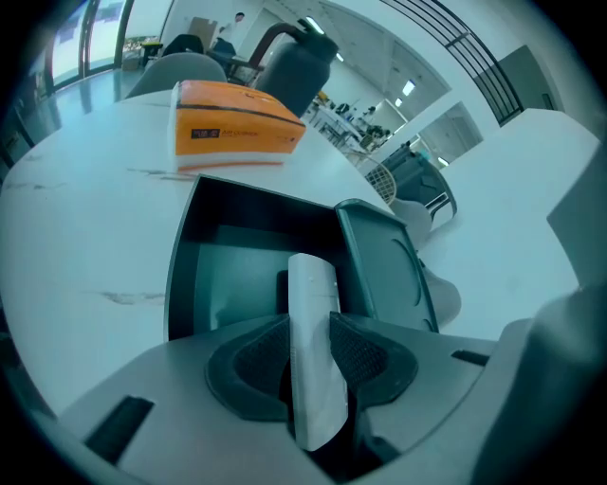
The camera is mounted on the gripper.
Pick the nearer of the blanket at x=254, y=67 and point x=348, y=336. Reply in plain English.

The camera can't see the blanket from here.

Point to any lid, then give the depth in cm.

x=385, y=265, 12.6 centimetres

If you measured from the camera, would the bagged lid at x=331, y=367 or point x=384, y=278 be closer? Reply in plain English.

I can't find the bagged lid in this picture.

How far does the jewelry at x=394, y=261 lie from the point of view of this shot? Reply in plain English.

I can't find the jewelry in this picture.

